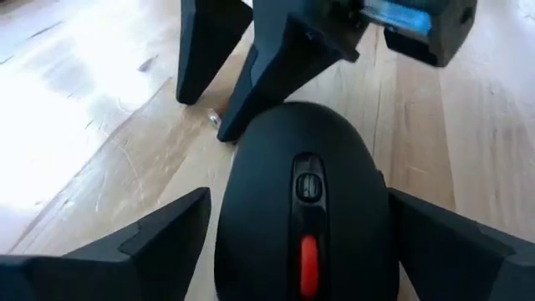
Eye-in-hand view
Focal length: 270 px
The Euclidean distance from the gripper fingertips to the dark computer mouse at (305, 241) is 3.3 centimeters.
